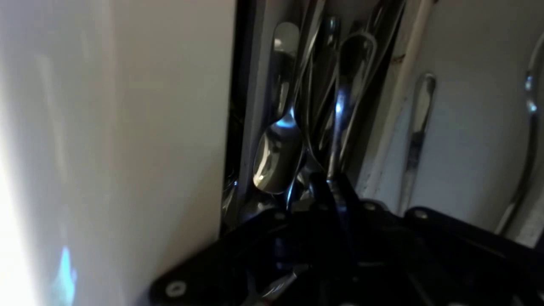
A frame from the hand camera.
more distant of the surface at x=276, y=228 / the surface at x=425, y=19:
surface at x=425, y=19
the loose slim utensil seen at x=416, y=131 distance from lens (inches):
7.1
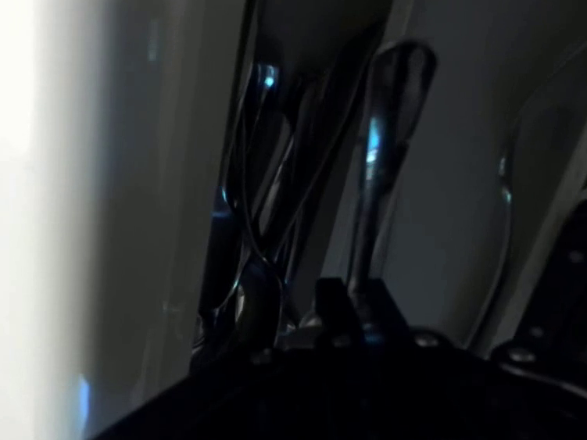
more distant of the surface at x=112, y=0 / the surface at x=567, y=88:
surface at x=567, y=88
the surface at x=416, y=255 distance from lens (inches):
10.6
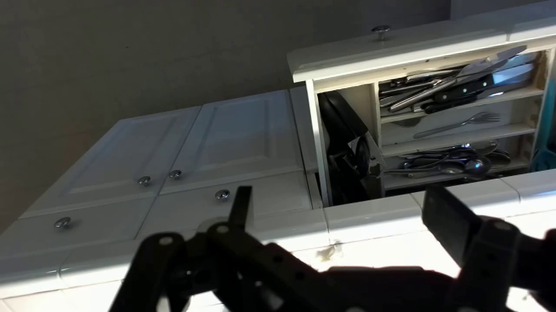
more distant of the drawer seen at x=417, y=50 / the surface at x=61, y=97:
surface at x=61, y=97
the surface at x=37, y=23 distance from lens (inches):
44.0
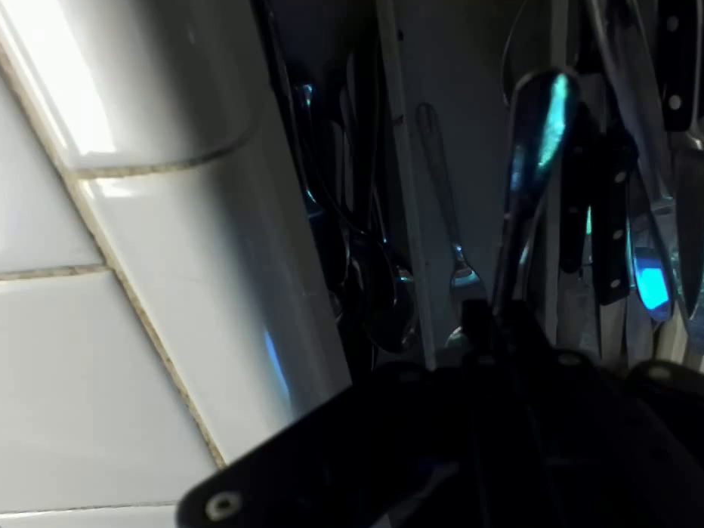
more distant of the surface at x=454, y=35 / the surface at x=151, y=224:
surface at x=454, y=35
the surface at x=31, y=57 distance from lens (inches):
4.7
